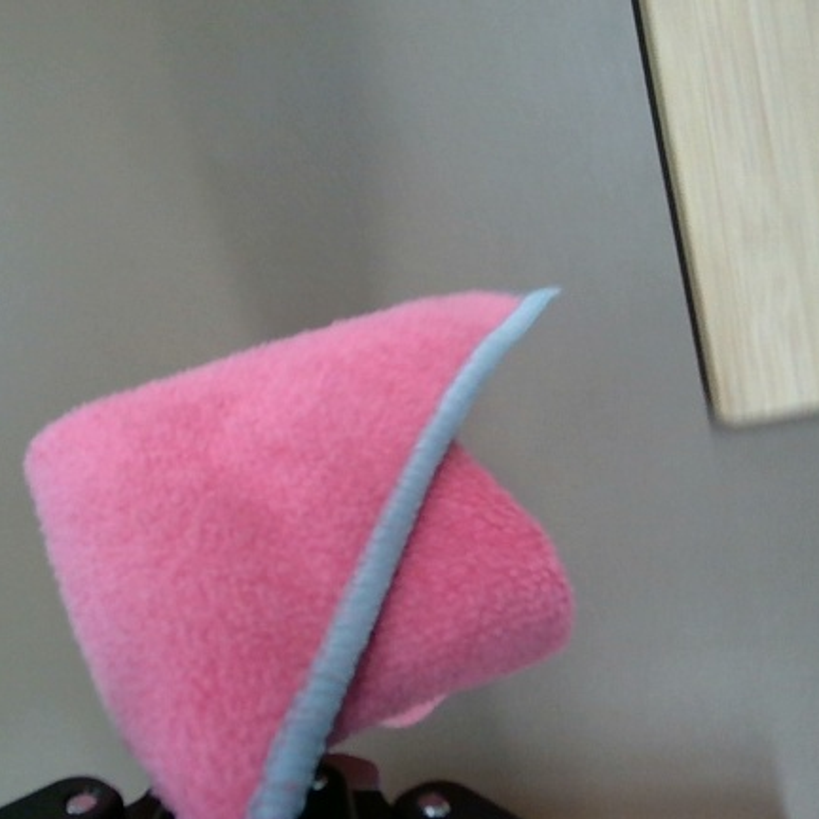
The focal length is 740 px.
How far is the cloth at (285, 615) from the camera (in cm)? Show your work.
Physical size ≈ 7.9 cm
Edges: (93, 680), (541, 530)
Size in pixels = √((541 - 93)² + (680 - 530)²) = 472 px
Depth = focal length · physical size / size in pixels = 740 · 7.9 / 472 = 12.4 cm
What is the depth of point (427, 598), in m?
0.121
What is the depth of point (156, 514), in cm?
12.4
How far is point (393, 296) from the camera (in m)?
0.354
